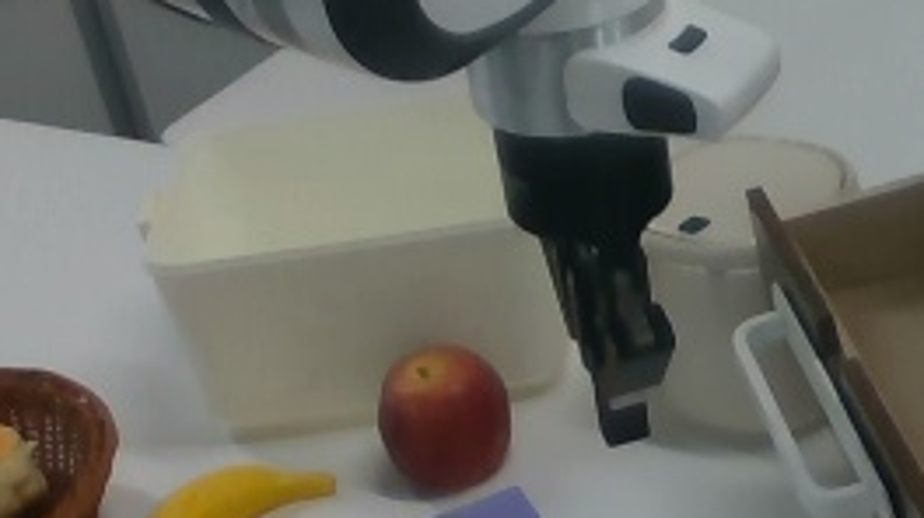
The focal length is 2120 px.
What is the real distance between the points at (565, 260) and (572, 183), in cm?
7.3
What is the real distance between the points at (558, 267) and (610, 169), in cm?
8.1
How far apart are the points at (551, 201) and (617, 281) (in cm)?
4.8
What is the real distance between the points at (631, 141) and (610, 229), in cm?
4.0
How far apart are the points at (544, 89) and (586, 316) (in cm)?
12.6
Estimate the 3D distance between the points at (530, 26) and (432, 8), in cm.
9.0
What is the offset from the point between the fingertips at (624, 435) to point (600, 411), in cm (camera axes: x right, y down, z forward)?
-1.0, -1.2, -1.6
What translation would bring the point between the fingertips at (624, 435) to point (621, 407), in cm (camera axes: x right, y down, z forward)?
0.0, -1.4, -2.6
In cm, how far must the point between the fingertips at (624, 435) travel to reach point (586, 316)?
8.5
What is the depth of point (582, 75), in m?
0.851
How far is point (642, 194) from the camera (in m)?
0.906
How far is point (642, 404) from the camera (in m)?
0.986
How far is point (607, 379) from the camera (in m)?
0.949
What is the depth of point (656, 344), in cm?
91.5
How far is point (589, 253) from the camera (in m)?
0.917
